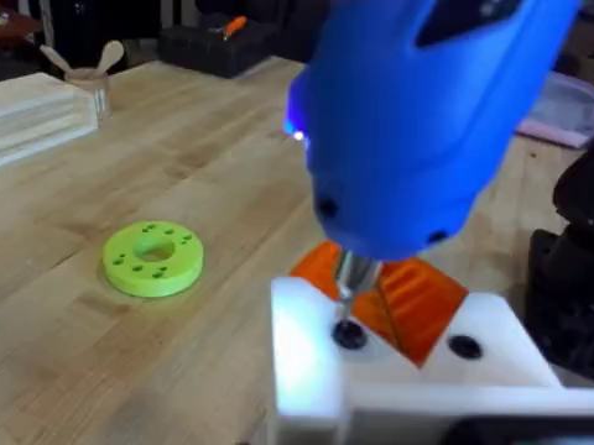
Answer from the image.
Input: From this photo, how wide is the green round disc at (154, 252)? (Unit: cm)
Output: 8.6 centimeters.
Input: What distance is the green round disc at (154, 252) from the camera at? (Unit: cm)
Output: 42.1 centimeters.
